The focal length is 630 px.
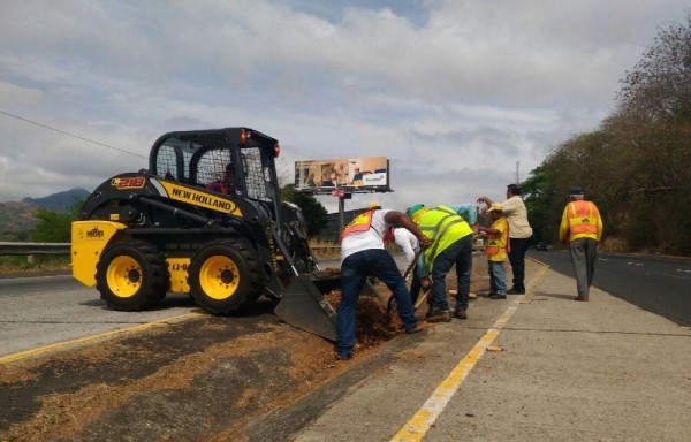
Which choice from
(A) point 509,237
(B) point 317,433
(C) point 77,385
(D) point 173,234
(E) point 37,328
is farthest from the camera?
(A) point 509,237

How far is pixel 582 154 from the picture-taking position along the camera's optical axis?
7212 cm

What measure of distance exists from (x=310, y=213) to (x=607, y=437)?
176 feet

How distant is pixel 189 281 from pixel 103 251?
5.37ft

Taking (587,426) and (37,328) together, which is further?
(37,328)

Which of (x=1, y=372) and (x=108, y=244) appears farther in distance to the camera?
(x=108, y=244)

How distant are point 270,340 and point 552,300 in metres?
5.54

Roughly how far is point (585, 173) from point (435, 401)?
5183 cm

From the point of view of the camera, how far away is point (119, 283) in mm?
8750

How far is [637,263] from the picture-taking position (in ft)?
90.8

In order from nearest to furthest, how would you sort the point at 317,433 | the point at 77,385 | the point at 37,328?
1. the point at 317,433
2. the point at 77,385
3. the point at 37,328

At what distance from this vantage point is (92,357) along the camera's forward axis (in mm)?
5164

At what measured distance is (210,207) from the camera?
835 cm

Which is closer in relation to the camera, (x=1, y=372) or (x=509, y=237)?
(x=1, y=372)

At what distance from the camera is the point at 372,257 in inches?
257

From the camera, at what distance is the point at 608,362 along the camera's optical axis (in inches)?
221

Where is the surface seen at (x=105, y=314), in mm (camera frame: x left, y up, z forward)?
(3263, -1275, 8539)

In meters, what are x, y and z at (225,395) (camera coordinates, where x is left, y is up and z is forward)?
(0.94, -1.36, 4.91)

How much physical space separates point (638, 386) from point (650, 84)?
41741mm

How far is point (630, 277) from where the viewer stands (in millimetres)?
16906

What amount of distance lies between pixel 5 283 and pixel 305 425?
12.9 meters

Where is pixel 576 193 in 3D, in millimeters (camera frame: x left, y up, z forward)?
(-3832, 449, 10430)

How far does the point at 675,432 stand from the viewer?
12.3ft
